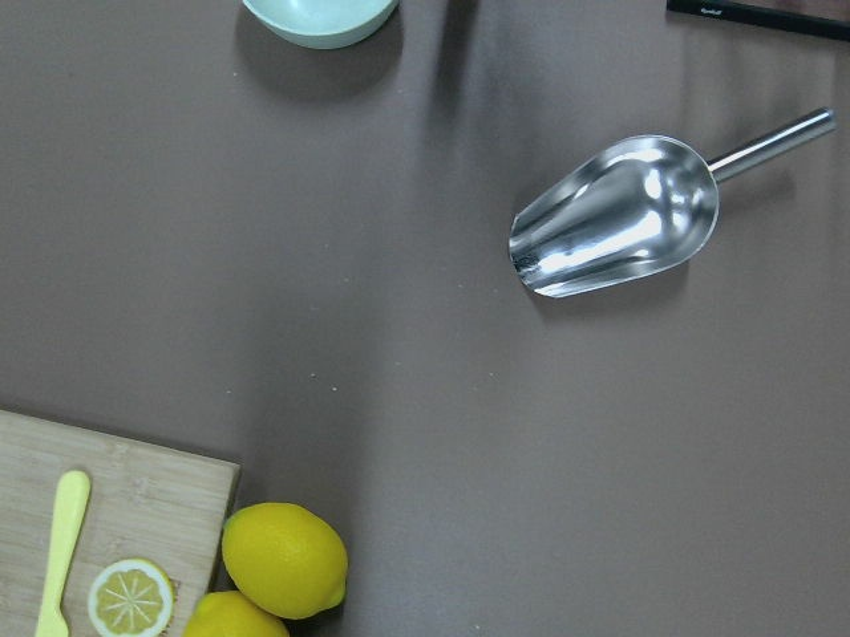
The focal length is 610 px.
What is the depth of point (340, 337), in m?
0.465
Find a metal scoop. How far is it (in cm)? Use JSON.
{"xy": [635, 211], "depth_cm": 44.9}
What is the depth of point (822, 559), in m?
0.445
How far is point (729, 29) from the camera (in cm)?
49.0
